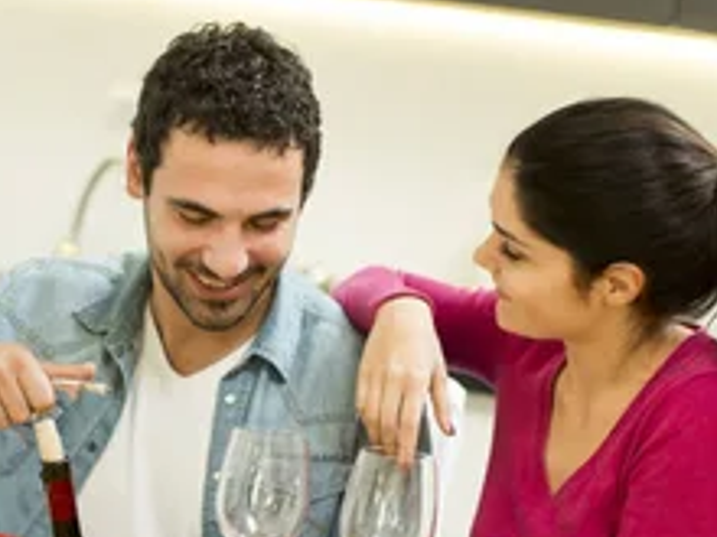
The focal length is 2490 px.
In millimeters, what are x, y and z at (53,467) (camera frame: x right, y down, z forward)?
(-281, 183, 2280)

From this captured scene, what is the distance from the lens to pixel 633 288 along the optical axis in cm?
249

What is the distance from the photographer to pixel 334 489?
8.76 feet

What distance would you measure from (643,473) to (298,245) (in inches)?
112

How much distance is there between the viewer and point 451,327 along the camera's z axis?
2805 mm

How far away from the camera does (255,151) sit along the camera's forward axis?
2.65m

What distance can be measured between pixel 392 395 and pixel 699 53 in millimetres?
2754

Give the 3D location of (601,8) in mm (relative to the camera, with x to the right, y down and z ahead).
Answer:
(464, -498, 4813)

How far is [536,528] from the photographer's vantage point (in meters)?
2.53

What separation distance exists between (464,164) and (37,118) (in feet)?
3.06

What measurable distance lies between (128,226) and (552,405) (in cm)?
278

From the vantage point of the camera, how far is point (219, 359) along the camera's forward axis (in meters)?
2.77

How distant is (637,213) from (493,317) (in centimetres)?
33

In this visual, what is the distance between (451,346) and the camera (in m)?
2.81

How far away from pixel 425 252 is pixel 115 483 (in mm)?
2522

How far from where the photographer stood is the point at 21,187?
5.36 metres

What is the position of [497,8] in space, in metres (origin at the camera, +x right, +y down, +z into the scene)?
(0.27, -0.50, 4.86)

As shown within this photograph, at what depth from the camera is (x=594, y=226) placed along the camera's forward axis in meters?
2.49
